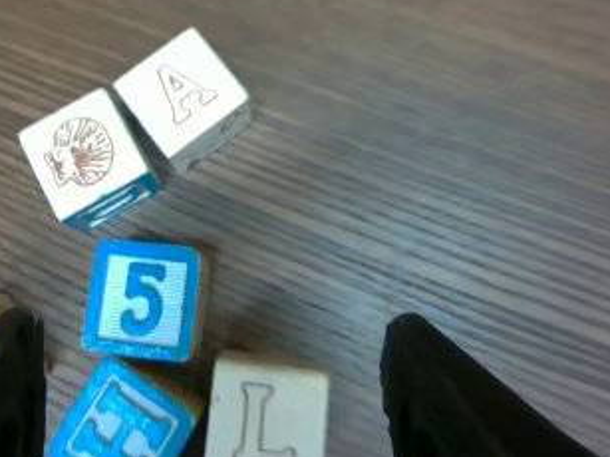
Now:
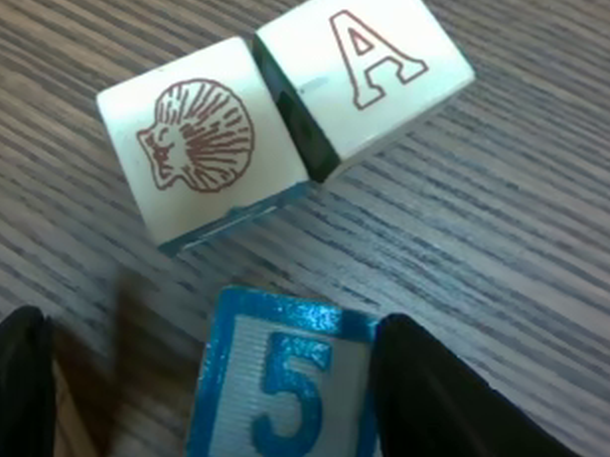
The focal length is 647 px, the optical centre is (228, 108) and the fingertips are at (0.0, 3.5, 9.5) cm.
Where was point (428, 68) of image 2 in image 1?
[218, 94]
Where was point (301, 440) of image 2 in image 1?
[150, 321]
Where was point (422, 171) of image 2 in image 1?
[247, 160]
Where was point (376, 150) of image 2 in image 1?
[203, 148]
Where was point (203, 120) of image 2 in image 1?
[82, 142]
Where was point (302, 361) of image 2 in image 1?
[148, 277]
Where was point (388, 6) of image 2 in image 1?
[192, 58]
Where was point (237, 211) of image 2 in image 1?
[105, 195]
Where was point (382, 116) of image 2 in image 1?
[191, 127]
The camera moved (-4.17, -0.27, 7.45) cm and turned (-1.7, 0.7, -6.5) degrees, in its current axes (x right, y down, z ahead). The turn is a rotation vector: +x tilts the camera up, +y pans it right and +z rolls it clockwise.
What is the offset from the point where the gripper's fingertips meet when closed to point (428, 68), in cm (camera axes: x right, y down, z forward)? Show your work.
In image 1: (218, 94)
Lens distortion: small
With the camera's turn undone = (218, 94) rotated by (1.7, -0.7, 6.5) degrees = (213, 73)
Disparity in x = 213 - 428 = -215 px
Pixels from centre = 213 - 228 = -15 px
Depth = (focal length * move right - pixels from centre * move ahead) / disparity = (647 * (-4.17) - (-15) * 7.45) / (-215) = (-2697.99 - (-111.75)) / (-215) = -2586.24 / (-215) = 12.0 cm
Right of the camera = (x - centre x) * depth / focal length = (428 - 228) * 12.0 / 647 = 3.7 cm
Down from the camera = (y - centre y) * depth / focal length = (68 - 108) * 12.0 / 647 = -0.7 cm
From the fingertips = (right, down, depth) - fingertips = (3.7, -0.7, 12.0) - (0.0, 3.5, 9.5) = (3.7, -4.2, 2.5) cm
Would the fingertips close on that exact spot? no
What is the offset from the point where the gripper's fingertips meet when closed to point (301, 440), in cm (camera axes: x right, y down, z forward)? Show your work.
In image 1: (150, 321)
Lens distortion: small
With the camera's turn undone = (150, 321) rotated by (1.7, -0.7, 6.5) degrees = (120, 290)
Disparity in x = 120 - 301 = -181 px
Pixels from centre = 120 - 228 = -108 px
Depth = (focal length * move right - pixels from centre * move ahead) / disparity = (647 * (-4.17) - (-108) * 7.45) / (-181) = (-2697.99 - (-804.6)) / (-181) = -1893.39 / (-181) = 10.5 cm
Right of the camera = (x - centre x) * depth / focal length = (301 - 228) * 10.5 / 647 = 1.2 cm
Down from the camera = (y - centre y) * depth / focal length = (440 - 108) * 10.5 / 647 = 5.4 cm
From the fingertips = (right, down, depth) - fingertips = (1.2, 5.4, 10.5) - (0.0, 3.5, 9.5) = (1.2, 1.9, 1.0) cm
Would the fingertips close on that exact spot? no
